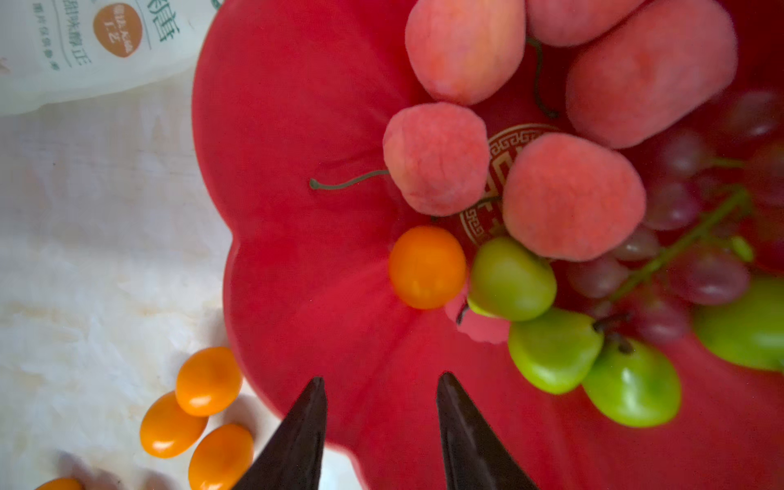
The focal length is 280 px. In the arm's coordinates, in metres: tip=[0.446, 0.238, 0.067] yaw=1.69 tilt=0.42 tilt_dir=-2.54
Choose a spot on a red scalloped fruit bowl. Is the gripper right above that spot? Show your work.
Red scalloped fruit bowl: pixel (297, 170)
Where the gripper would land: (393, 343)
Error right in the picture ≈ -0.039 m
Error up in the picture ≈ 0.073 m
Picture right, in the arm's axes = (cos(yaw), sin(yaw)) = (cos(1.69), sin(1.69)) = (-0.119, 0.993)
Picture up, in the arm's axes = (-sin(yaw), cos(yaw)) = (-0.993, -0.119)
Move = error right · picture right + error up · picture up = -0.039 · (-0.119, 0.993) + 0.073 · (-0.993, -0.119) = (-0.068, -0.047) m
Target = tip + move = (0.446, 0.238) + (-0.068, -0.047) = (0.378, 0.191) m
Length of the move = √((-0.068)² + (-0.047)²) = 0.083 m
Lined up (within 0.02 m)? 0.083 ≥ 0.02, so no
